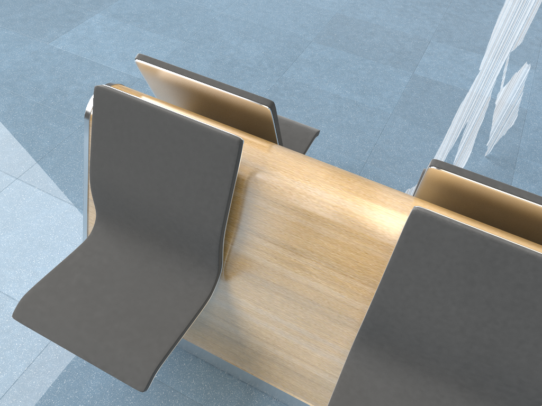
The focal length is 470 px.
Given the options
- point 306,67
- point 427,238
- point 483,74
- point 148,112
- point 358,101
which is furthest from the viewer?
point 306,67

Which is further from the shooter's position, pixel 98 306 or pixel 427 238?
pixel 98 306

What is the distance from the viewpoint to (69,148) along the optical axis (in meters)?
2.46

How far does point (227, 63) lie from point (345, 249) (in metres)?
2.09

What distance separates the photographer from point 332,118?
2.76 meters

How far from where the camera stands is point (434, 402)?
4.38ft

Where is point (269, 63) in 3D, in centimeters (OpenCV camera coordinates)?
(-1, -92, 310)

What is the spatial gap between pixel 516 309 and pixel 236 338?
0.91 meters

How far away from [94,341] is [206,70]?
206 cm

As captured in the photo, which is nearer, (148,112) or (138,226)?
(148,112)

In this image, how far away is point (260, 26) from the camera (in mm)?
3406

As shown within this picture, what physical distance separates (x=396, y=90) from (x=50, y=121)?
207 centimetres

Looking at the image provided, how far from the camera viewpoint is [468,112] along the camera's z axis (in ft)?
6.83

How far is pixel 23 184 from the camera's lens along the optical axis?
7.49 ft

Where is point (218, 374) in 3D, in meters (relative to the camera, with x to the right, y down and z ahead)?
(-0.19, 0.63, 1.74)

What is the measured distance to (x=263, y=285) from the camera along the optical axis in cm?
150

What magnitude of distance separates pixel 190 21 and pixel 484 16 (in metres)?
2.30

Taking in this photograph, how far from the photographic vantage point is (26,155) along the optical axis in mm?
2410

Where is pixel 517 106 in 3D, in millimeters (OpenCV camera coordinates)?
(1262, -495, 2404)

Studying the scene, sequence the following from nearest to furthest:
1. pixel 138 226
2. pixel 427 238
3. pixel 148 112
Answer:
pixel 427 238 < pixel 148 112 < pixel 138 226

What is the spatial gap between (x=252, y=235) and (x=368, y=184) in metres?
0.38

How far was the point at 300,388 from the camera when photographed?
162 centimetres

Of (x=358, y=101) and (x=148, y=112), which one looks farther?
(x=358, y=101)
